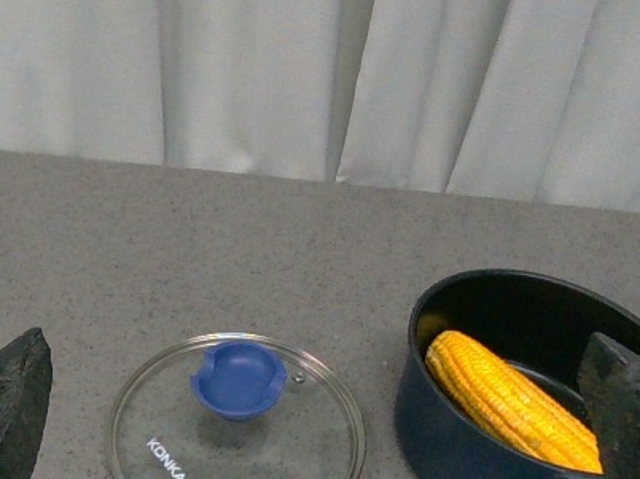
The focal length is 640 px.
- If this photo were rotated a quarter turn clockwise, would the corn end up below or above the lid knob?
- below
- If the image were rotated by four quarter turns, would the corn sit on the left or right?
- right
